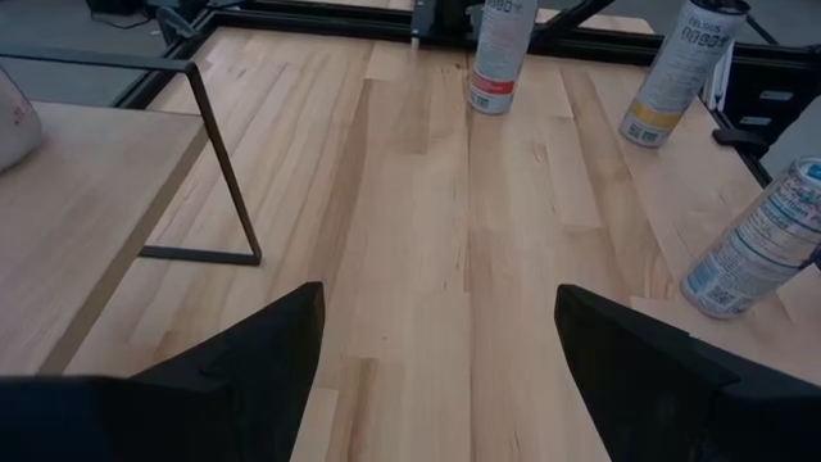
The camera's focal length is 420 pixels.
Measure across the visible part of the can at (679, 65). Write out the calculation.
Physical size ~ 5.4 cm
Edge pixels: (659, 53), (703, 81)
Size in the image = sqrt((703 - 659)**2 + (81 - 53)**2) = 52 px
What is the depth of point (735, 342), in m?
0.34
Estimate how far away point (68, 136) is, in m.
0.23
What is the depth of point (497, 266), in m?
0.37
